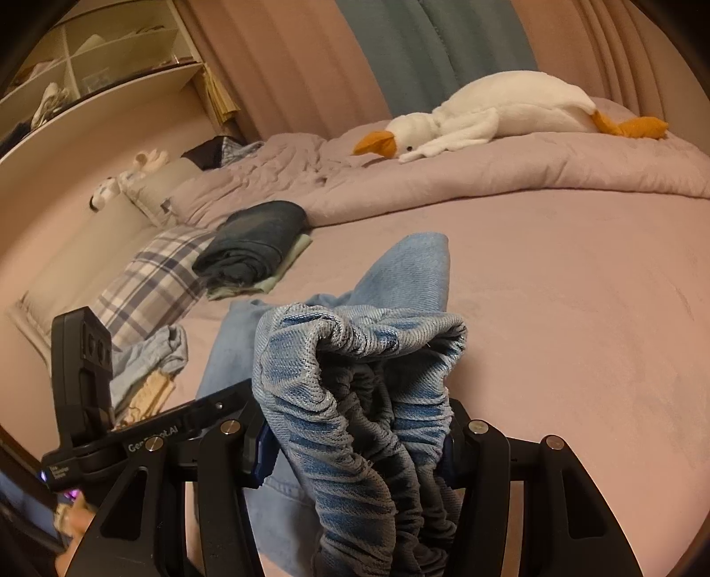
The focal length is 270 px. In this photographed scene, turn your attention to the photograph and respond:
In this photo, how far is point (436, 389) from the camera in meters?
0.087

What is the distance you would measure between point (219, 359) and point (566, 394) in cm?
29.0

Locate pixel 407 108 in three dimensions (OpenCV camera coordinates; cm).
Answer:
(24.2, -89.2, 100.8)

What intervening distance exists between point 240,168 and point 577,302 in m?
1.110

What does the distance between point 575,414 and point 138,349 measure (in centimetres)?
73.9

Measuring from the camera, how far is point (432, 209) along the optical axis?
49.1 cm

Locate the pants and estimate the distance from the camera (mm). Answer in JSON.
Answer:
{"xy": [355, 377], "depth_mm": 86}

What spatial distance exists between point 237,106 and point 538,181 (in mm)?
1448

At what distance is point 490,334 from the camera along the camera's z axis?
0.244 metres

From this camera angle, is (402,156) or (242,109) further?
(242,109)

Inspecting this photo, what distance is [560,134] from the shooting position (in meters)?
0.379

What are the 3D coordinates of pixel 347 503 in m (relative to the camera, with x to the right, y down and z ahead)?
(-0.002, 0.057, 0.063)

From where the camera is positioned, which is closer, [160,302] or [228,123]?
[160,302]

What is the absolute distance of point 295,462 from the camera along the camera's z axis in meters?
0.068

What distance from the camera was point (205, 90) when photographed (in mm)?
1048

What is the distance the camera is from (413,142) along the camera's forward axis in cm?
65.3

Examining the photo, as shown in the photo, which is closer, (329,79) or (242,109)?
(329,79)

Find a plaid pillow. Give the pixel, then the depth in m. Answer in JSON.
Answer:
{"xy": [155, 284], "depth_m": 0.559}

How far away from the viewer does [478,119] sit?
1.610 ft
